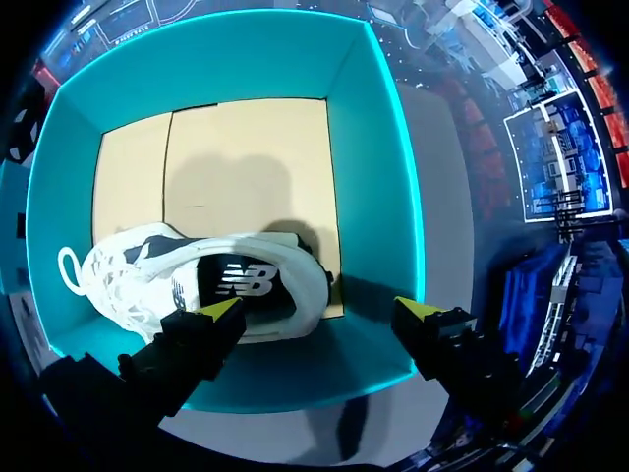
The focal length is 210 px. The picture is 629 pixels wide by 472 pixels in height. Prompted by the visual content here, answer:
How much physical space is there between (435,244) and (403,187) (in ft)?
0.727

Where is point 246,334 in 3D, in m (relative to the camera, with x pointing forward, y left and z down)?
(0.129, 0.052, 0.078)

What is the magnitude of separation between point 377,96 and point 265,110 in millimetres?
155

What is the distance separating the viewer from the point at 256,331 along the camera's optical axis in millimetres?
130

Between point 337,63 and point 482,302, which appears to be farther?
point 482,302

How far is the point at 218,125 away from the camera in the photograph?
213 mm

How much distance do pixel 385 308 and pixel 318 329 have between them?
9.6 cm

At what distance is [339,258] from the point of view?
9.55 inches

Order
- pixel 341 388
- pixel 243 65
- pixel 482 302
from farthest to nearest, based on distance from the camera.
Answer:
1. pixel 482 302
2. pixel 243 65
3. pixel 341 388

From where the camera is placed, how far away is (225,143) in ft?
0.708

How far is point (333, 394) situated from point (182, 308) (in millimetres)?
114

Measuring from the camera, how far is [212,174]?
21.2cm

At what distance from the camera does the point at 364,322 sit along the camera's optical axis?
0.186 meters

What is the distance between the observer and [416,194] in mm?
115

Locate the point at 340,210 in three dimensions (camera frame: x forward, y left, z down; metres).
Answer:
(0.230, -0.024, -0.018)

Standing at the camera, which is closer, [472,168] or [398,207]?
[398,207]

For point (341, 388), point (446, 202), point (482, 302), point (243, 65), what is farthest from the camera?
point (482, 302)

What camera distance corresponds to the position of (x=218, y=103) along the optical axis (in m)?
0.212

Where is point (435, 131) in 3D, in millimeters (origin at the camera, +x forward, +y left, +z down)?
(309, -213, -174)

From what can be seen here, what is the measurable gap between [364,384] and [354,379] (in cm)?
1.0

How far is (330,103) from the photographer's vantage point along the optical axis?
231 millimetres

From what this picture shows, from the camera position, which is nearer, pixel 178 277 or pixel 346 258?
pixel 178 277

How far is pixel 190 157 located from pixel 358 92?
7.80 inches
